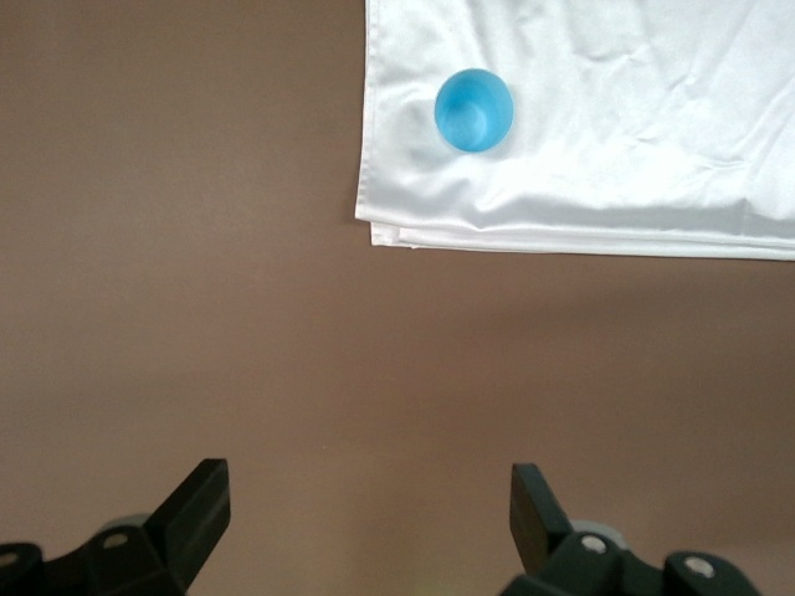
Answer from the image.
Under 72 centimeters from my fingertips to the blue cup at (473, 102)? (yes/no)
Yes
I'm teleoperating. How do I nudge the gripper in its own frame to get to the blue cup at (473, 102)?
Right by 8.3 centimeters, up by 23.6 centimeters, forward by 34.1 centimeters
